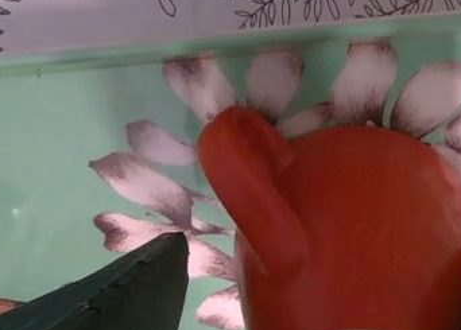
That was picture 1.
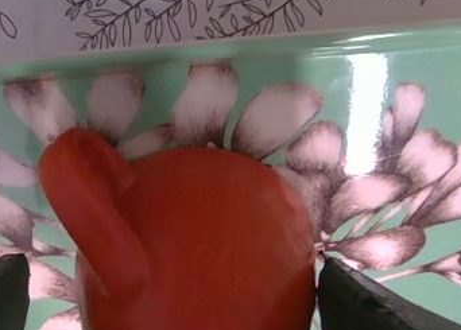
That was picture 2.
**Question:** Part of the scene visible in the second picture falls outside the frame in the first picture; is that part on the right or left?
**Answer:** right

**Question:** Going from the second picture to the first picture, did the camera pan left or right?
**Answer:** left

